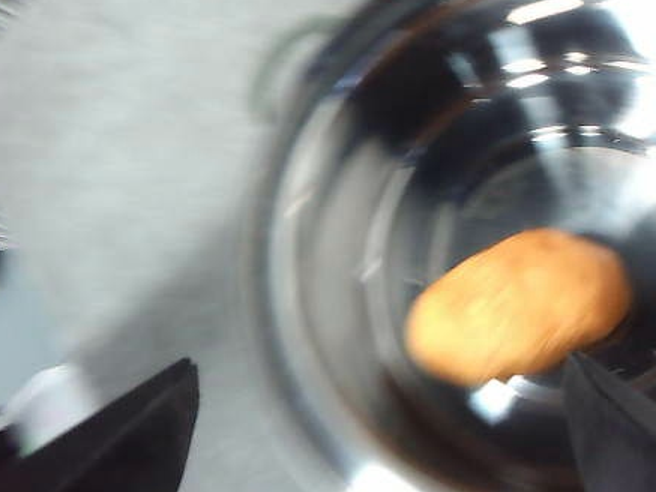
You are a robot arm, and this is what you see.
TCP approach offset of the potato at (518,305)	12.8 cm
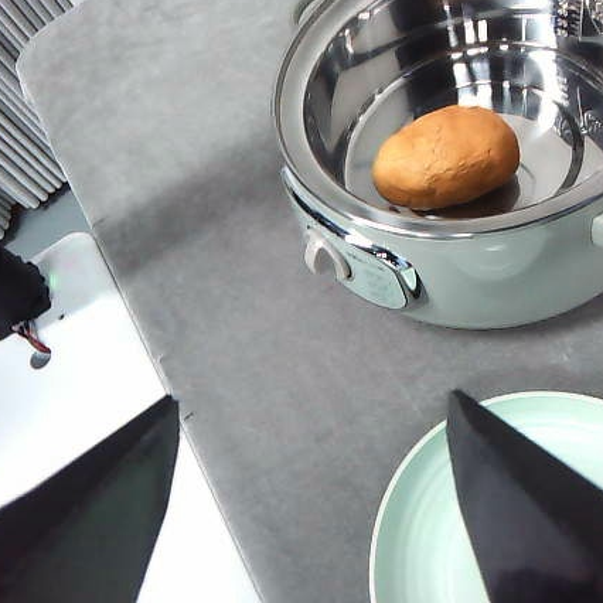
TCP approach offset of the orange-brown potato at (445,157)	28.2 cm
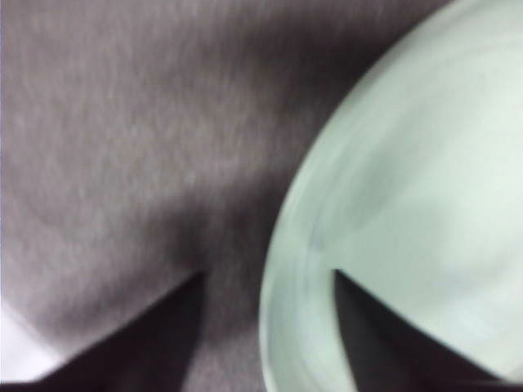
TCP approach offset of the green plate at (409,204)	1.8 cm
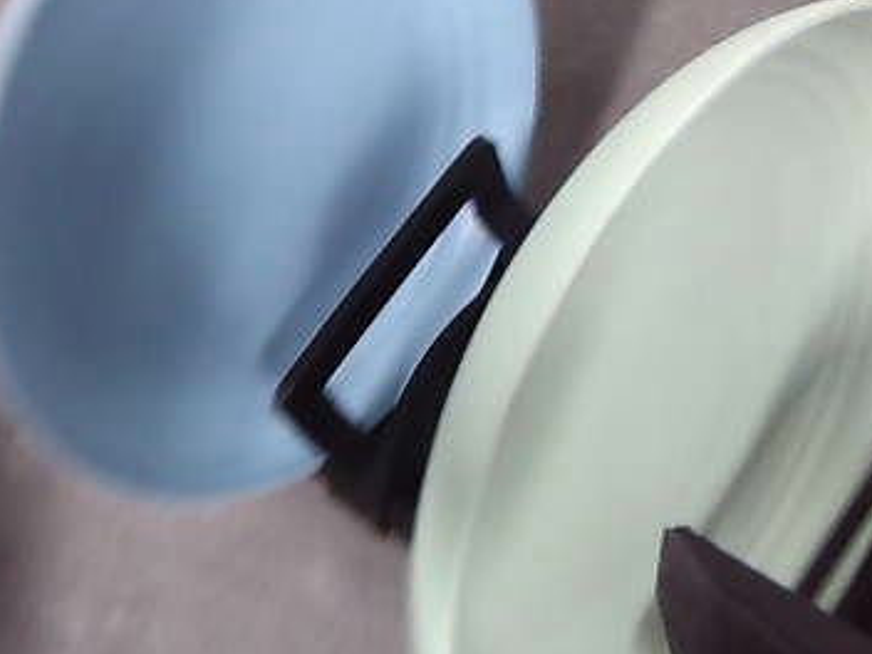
TCP approach offset of the blue plate at (248,132)	22.6 cm
